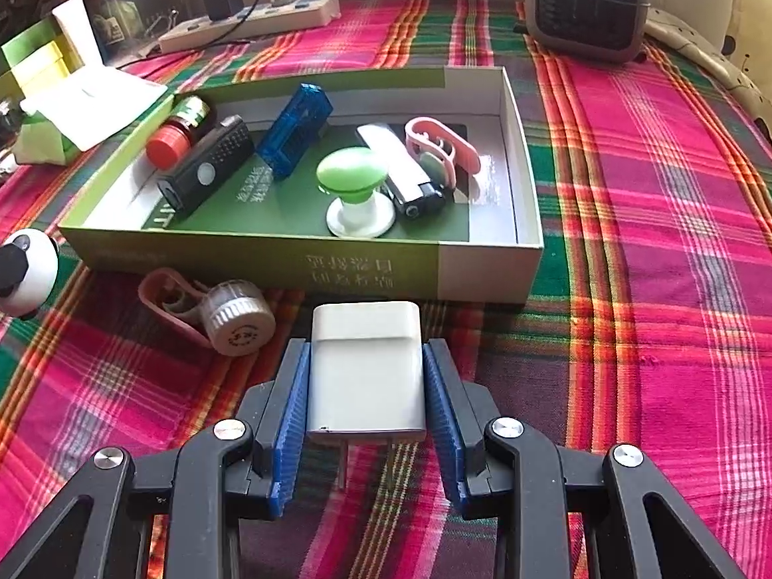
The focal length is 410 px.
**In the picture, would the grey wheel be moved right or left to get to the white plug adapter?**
right

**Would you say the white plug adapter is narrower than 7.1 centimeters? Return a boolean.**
True

